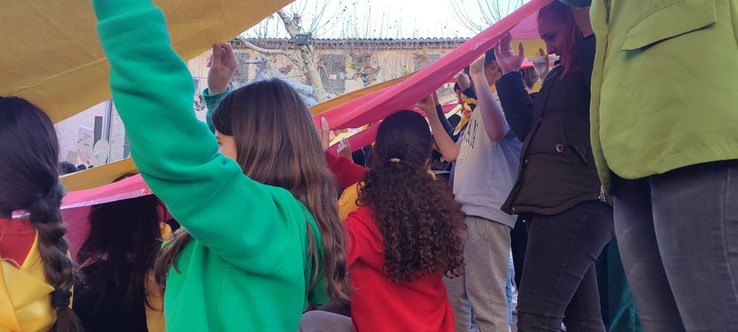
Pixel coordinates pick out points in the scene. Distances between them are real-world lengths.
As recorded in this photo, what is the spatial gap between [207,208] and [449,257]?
5.48 feet

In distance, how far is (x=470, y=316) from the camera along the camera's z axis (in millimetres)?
3100

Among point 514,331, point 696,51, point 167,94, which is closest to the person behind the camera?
point 167,94

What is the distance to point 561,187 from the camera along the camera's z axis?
7.20 feet

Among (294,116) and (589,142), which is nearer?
(294,116)

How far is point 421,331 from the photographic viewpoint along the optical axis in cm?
254

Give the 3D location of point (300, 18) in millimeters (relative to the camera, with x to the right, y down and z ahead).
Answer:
(-1362, -2940, 10641)

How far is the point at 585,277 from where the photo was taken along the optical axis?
2.51m

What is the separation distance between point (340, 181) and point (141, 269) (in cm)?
121

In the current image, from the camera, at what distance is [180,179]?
3.70ft

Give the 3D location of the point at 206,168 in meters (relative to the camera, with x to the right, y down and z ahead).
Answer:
(-0.35, 0.00, 1.16)

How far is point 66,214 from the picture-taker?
9.12ft

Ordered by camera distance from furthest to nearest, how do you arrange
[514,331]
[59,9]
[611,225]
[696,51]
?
[514,331]
[611,225]
[59,9]
[696,51]

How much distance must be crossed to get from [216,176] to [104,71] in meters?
1.35

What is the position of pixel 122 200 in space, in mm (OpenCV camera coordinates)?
(-1159, 163, 2514)

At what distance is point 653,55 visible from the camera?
142 cm

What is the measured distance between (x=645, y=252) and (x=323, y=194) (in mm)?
992

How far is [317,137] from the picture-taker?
188cm

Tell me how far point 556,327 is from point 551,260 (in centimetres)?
27

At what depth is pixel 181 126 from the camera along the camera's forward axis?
44.2 inches

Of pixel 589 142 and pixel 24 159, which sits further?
pixel 589 142

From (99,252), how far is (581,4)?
7.24 feet

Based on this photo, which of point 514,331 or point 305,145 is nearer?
point 305,145
